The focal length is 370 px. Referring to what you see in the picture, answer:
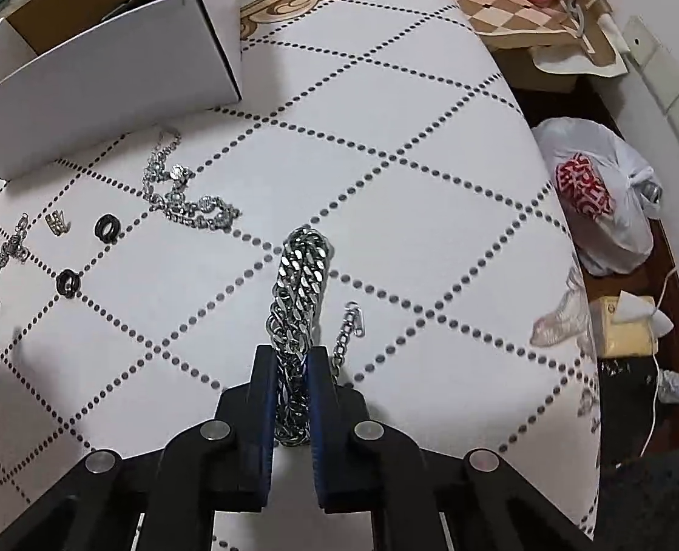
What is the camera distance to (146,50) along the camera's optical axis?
0.406 feet

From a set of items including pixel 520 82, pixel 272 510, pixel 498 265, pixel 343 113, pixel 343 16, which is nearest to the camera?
pixel 272 510

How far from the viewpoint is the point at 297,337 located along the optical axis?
5.25 inches

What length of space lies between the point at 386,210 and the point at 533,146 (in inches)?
3.26

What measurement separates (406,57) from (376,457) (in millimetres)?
187

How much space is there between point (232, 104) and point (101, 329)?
12.7 centimetres

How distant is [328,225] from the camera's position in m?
0.15

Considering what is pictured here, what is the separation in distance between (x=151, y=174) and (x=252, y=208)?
0.06 meters

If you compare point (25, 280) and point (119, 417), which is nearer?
point (119, 417)

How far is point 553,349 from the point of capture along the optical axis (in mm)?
127

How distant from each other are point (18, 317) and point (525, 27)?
0.74m

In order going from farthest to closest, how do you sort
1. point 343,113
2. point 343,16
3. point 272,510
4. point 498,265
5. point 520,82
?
point 520,82, point 343,16, point 343,113, point 498,265, point 272,510

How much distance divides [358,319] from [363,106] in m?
0.10

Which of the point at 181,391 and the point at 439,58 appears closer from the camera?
the point at 181,391

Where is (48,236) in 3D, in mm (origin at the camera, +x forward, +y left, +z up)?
(156, 155, 20)

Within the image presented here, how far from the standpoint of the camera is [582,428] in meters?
0.12

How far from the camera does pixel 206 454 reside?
2.57 inches

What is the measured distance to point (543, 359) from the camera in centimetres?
12.6

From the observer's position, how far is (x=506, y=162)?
0.496 ft

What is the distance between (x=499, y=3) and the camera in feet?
1.65

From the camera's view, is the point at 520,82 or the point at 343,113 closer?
the point at 343,113

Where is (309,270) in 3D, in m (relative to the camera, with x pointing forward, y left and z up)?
(0.141, 0.011, 0.002)

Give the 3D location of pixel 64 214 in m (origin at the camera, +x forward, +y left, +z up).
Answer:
(0.159, 0.146, 0.032)
